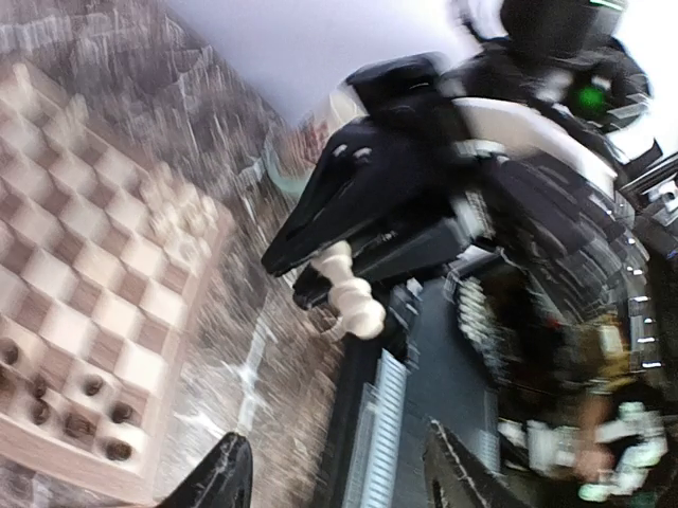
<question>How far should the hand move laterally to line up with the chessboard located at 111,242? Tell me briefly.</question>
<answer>18.2 cm to the left or so.</answer>
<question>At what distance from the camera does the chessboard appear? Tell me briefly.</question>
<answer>The camera is 26.1 cm from the chessboard.</answer>
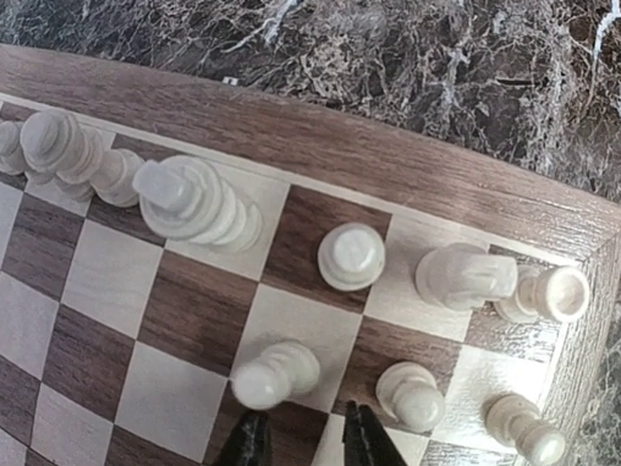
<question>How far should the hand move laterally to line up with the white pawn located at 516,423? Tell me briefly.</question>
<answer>5.7 cm to the right or so.</answer>
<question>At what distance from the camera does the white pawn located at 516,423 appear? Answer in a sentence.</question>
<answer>The camera is 9.2 cm from the white pawn located at 516,423.</answer>
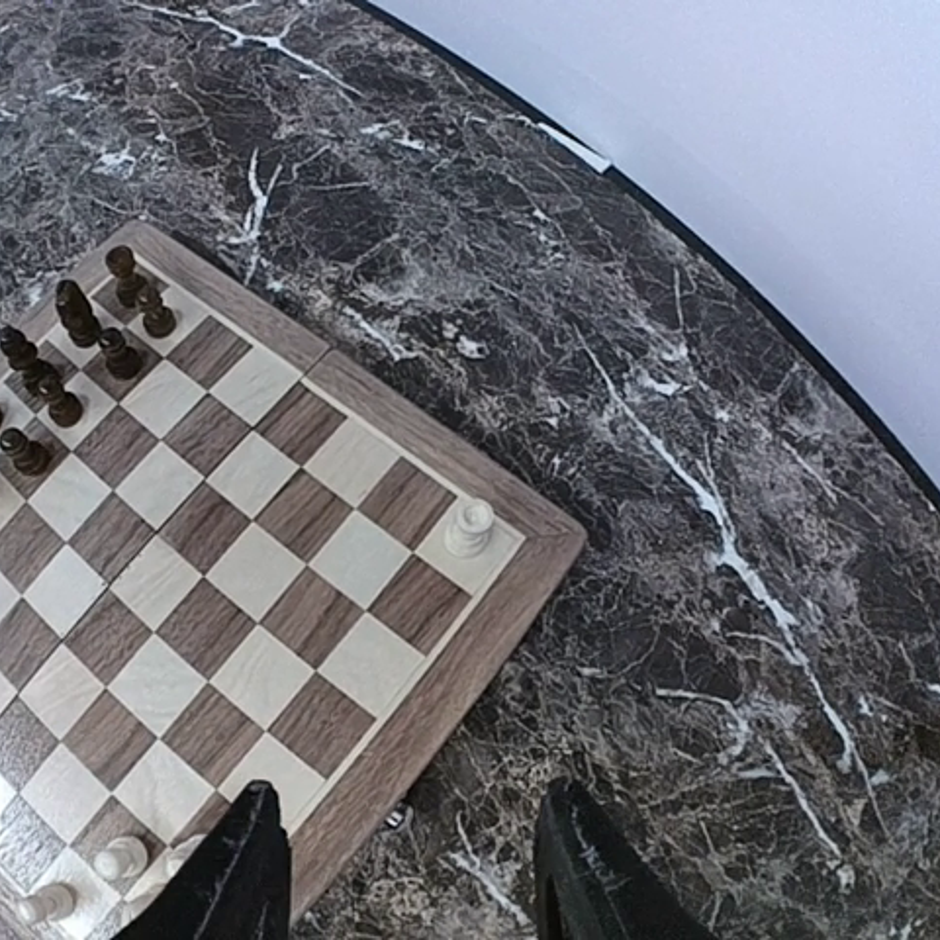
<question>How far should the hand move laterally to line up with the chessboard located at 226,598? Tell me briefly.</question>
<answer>7.4 cm to the left or so.</answer>
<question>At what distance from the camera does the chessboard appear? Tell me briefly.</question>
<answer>The camera is 25.7 cm from the chessboard.</answer>
